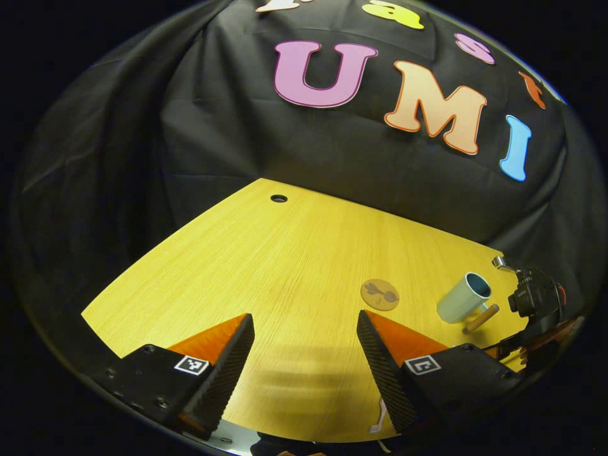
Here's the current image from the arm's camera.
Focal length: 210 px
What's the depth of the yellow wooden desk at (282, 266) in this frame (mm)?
roughly 366mm
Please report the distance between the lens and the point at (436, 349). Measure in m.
roughly 0.071m
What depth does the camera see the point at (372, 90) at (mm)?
roughly 436mm
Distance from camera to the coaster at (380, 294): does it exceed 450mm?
nope
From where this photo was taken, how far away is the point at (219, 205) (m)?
roughly 0.504m
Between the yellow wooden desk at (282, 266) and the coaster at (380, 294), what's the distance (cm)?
roughly 19.2cm
